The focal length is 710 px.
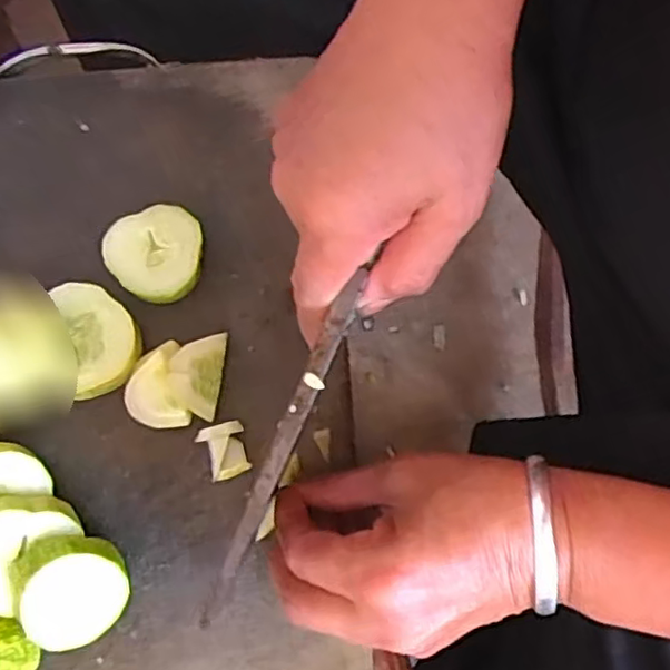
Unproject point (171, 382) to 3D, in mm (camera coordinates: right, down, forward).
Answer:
(-80, 23, 347)

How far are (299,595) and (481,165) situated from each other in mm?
187

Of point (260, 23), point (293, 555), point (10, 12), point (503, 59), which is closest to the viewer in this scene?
point (503, 59)

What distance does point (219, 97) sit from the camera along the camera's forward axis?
0.401 metres

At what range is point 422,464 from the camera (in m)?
0.300

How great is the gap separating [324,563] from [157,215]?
0.198 meters

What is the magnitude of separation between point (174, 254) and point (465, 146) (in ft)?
0.593

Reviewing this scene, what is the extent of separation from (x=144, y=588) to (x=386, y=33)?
26.6 centimetres

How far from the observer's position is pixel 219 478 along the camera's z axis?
1.140 feet

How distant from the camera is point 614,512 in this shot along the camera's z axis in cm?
26.5

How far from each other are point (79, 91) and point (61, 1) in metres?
0.130

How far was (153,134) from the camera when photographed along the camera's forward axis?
0.394m

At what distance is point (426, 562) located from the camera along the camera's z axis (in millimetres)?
269

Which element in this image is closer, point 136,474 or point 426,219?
point 426,219

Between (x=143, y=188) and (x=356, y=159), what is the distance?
0.192 meters

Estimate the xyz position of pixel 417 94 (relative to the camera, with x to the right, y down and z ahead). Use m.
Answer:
(0.026, -0.077, 0.226)

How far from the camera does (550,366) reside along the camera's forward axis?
0.675 metres

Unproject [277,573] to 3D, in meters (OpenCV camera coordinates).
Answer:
(-0.025, 0.103, 0.305)

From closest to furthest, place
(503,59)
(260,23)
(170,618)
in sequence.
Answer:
(503,59)
(170,618)
(260,23)

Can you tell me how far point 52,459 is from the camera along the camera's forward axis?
1.150 ft

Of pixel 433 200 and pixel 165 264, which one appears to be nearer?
pixel 433 200

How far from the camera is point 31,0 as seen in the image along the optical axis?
0.754 meters

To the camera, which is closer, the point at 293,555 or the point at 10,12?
the point at 293,555
